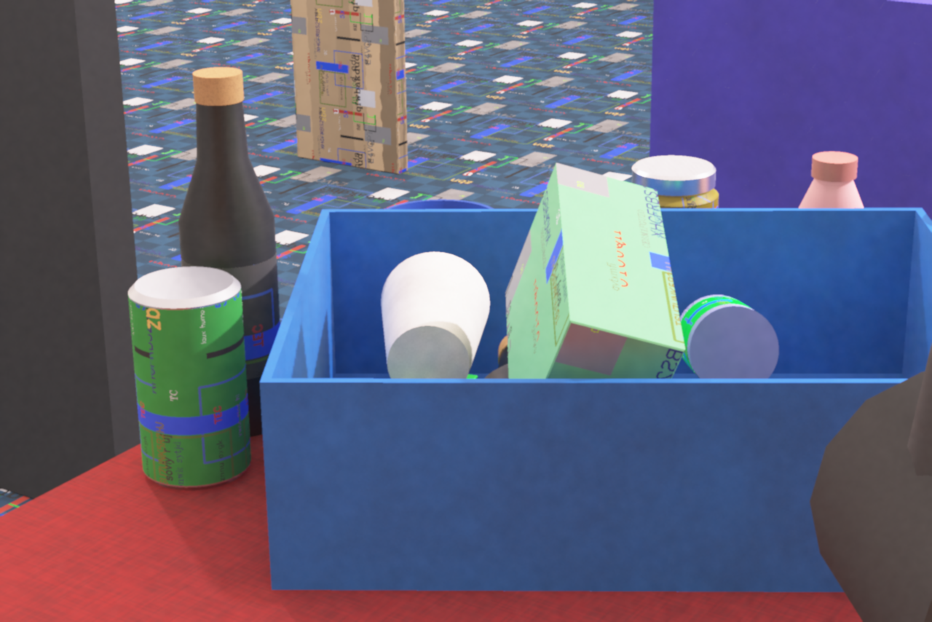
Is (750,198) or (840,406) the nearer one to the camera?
(840,406)

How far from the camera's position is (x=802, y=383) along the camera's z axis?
0.88m

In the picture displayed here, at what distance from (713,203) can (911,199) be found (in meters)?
0.42

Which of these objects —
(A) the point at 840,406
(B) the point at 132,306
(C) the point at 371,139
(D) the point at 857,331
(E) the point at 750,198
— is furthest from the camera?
(C) the point at 371,139

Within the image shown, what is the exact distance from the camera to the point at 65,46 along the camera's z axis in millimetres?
2122

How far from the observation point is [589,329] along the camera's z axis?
882 mm

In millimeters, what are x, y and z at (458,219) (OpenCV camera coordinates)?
(-5, -61, 1161)

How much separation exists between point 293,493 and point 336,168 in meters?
3.14

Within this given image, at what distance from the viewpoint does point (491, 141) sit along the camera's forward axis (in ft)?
13.86

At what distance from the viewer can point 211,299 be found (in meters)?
1.00

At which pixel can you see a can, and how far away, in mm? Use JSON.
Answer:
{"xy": [190, 377], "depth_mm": 1013}

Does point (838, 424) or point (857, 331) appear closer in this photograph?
point (838, 424)

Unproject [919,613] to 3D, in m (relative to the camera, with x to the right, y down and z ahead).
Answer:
(0.153, 0.102, 0.585)

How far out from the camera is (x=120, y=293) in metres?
2.25

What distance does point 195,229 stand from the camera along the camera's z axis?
1.07 m

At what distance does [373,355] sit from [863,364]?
0.34 meters

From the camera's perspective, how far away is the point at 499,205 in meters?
3.73

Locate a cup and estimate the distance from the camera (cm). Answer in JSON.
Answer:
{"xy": [433, 317], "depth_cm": 106.0}

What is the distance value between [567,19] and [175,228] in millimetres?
2397
